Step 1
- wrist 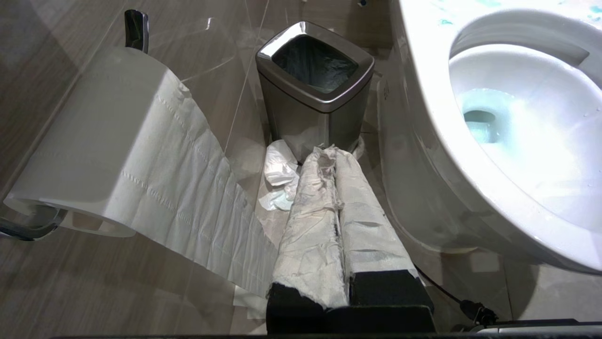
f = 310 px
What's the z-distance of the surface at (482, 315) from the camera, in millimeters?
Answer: 510 millimetres
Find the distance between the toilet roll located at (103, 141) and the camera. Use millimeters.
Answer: 163 millimetres
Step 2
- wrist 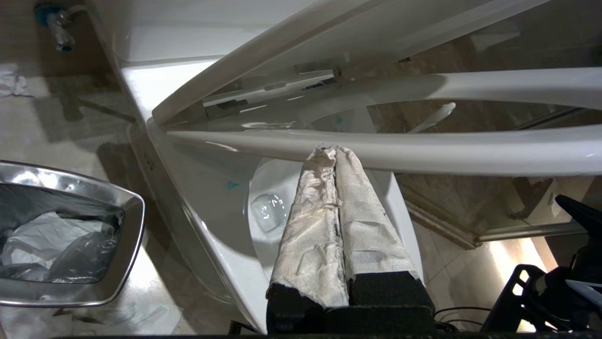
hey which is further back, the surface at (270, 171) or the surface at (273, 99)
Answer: the surface at (270, 171)
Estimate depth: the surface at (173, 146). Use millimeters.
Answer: 408 millimetres
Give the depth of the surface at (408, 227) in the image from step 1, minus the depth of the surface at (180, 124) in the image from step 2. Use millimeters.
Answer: 312 millimetres
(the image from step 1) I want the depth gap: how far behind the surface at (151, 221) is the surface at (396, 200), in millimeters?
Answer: 536 millimetres
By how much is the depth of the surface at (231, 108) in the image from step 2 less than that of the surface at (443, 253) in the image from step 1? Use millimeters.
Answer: 267 millimetres
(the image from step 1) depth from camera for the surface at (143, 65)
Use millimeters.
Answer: 186 millimetres
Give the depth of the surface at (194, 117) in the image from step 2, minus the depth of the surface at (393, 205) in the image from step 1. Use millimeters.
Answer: -333 millimetres
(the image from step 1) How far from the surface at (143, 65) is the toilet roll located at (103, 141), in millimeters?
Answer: 55 millimetres
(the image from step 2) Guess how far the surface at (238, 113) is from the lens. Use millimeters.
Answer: 469 millimetres
